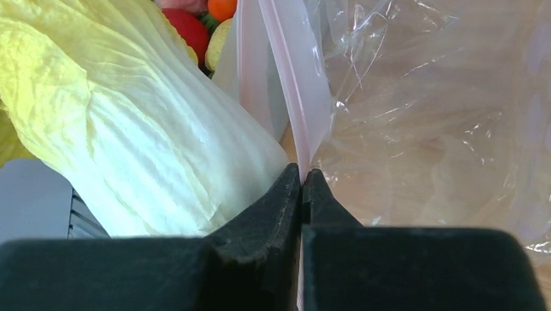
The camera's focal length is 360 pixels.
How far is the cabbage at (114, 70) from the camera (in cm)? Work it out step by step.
True size ≈ 8.6 cm
Edge pixels: (26, 149), (168, 22)
Size in pixels = √((168 - 26)² + (149 - 22)²) = 191 px
Distance = focal length · true size / size in pixels = 360 · 8.6 / 191 = 16.2 cm
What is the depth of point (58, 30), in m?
0.162
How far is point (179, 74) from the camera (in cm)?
16.2
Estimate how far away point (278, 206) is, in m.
0.100
